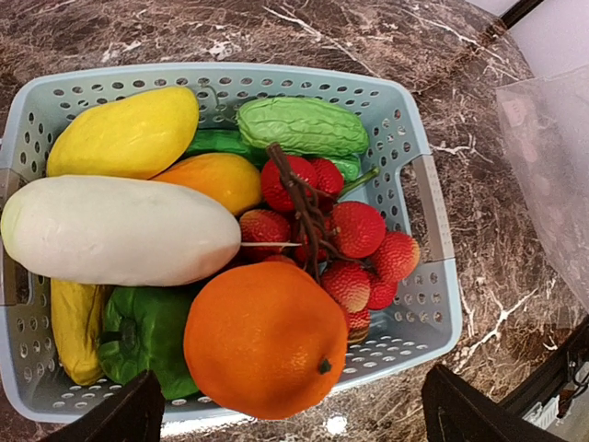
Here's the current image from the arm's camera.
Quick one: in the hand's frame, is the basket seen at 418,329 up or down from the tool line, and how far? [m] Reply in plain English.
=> The gripper's vertical error to the basket seen at 418,329, expressed in its own frame, is 0.08 m down.
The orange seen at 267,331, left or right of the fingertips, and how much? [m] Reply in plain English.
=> Lining my fingers up with the orange seen at 267,331 takes a sideways move of 0.01 m left.
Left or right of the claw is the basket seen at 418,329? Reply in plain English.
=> To bring the tool in line with the basket, nudge it right.
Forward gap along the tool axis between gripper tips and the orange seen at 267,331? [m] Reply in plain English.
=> The forward distance from the fingertips along the gripper's axis to the orange seen at 267,331 is 0.02 m.
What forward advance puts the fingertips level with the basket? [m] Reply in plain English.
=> Ignoring sideways offset, the basket is ahead of the fingertips along the approach axis by 0.11 m.
